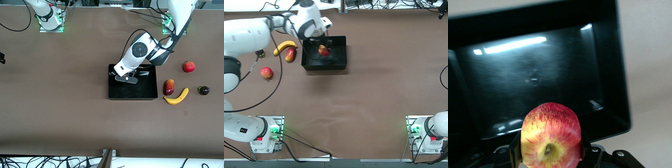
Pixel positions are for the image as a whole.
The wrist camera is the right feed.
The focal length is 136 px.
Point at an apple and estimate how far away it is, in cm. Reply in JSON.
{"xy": [551, 136], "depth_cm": 12.9}
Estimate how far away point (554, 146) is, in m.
0.136
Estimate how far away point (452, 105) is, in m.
0.251
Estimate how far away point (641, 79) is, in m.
0.343
